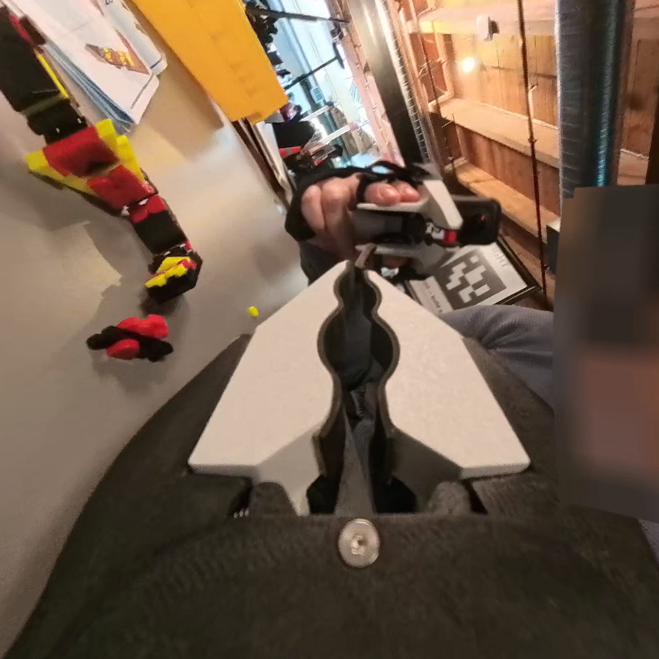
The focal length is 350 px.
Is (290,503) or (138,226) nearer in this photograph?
(290,503)

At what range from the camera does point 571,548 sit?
0.053 metres

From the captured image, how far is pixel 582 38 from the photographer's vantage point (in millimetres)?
1883

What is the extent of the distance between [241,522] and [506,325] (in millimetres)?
466

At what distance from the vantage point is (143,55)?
0.297 m

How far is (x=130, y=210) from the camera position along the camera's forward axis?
174mm

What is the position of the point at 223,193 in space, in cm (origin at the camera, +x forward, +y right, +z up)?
(35.3, -10.2, 13.9)

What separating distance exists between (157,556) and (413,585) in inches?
1.48

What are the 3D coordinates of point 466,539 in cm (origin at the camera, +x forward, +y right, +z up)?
(5.1, 2.0, -3.0)

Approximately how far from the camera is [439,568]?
0.049 metres

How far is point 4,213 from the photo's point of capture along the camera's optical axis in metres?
0.116

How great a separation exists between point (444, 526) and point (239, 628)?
0.029 meters

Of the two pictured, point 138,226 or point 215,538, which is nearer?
point 215,538

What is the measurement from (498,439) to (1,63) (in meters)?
0.186

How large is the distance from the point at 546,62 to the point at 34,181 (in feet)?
16.017

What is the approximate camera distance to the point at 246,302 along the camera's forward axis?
0.267 m

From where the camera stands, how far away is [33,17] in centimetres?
17.8

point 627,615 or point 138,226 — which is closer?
point 627,615

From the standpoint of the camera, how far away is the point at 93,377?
0.118 metres

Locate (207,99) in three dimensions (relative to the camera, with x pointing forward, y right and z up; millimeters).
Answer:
(519, -177, 346)

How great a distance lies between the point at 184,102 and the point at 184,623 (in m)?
0.467
